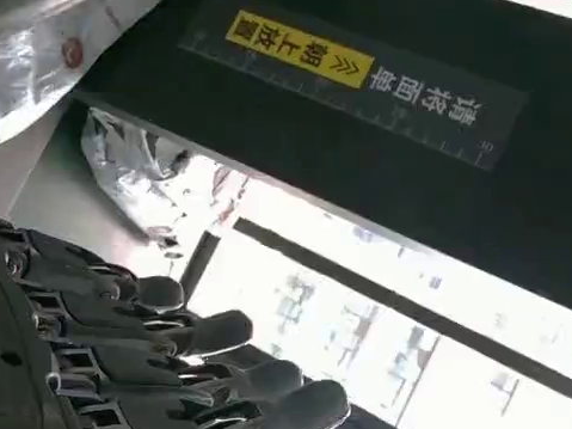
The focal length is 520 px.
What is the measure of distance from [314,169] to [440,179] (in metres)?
0.06

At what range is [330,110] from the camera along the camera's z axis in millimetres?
290

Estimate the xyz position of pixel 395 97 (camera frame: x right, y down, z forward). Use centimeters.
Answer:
(5.9, -6.4, 28.8)

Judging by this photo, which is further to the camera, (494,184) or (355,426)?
(355,426)

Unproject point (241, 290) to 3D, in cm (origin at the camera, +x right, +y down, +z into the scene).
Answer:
(-23.0, 38.5, 260.2)

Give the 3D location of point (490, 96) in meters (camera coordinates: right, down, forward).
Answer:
(0.106, -0.062, 0.281)

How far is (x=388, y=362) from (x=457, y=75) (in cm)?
229.1

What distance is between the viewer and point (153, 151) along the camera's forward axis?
0.39 meters

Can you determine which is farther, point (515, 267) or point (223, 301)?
point (223, 301)

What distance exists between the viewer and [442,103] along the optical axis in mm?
283

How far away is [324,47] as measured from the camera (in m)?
0.30

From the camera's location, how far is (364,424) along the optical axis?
2.35 m

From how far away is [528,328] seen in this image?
2360 millimetres

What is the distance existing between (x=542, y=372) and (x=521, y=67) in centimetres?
233.3

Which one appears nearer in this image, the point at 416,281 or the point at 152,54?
the point at 152,54

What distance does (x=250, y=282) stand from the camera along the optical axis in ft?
8.55

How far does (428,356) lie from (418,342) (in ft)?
0.24

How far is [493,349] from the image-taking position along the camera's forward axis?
2.33 m

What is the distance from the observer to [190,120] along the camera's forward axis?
301 millimetres

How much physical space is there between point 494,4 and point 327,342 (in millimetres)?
2302

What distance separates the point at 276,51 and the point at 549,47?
0.15m
